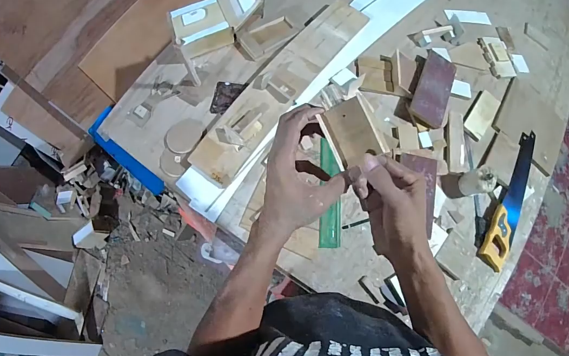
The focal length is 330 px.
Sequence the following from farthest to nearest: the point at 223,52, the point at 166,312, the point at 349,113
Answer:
the point at 166,312 > the point at 223,52 > the point at 349,113

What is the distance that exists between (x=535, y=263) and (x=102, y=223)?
2182 mm

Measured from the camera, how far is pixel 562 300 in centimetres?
126.3

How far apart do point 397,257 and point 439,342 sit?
0.126 m

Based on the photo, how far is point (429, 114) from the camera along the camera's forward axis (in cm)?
76.3

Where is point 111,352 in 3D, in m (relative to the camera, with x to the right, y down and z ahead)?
(-0.882, 0.811, 1.315)

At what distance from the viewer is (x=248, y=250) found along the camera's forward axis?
1.311ft

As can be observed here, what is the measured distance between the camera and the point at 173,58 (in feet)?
2.713

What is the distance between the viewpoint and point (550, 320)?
1.232 meters

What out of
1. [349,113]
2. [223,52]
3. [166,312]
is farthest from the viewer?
[166,312]

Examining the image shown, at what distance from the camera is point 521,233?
0.736m

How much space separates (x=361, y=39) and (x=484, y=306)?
785mm

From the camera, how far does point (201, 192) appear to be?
0.733 m

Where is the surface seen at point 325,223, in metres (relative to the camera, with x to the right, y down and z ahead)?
(0.092, 0.101, 0.743)

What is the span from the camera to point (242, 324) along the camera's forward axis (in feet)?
1.236

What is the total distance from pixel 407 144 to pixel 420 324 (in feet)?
1.681

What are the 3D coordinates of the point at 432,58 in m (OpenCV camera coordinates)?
(0.395, -0.342, 0.812)

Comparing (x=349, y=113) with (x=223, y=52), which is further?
(x=223, y=52)

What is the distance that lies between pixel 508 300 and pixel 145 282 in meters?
1.759

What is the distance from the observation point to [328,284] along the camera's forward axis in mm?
708

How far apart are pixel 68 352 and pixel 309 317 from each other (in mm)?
1574

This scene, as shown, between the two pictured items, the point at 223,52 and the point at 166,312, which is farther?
the point at 166,312
